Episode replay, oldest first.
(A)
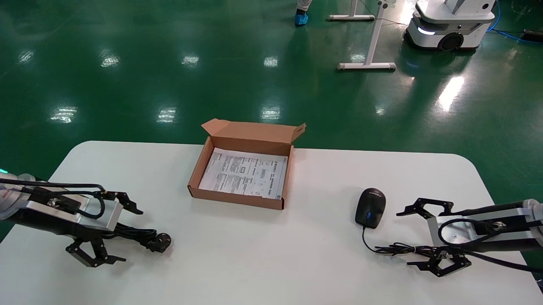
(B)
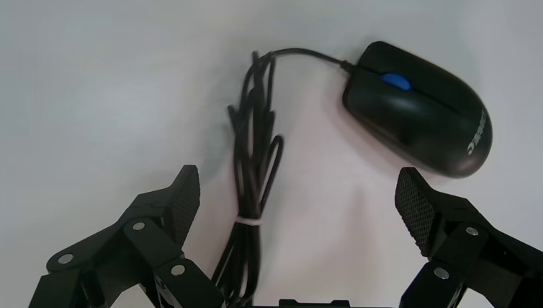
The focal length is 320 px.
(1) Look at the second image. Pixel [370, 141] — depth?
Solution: approx. 8.2in
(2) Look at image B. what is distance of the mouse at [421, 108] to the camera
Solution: approx. 7.4in
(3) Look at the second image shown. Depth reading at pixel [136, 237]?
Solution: approx. 3.7in
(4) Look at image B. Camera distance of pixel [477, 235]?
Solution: approx. 3.7in
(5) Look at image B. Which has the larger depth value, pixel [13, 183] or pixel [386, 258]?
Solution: pixel [386, 258]
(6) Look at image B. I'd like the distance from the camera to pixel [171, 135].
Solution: approx. 7.1in
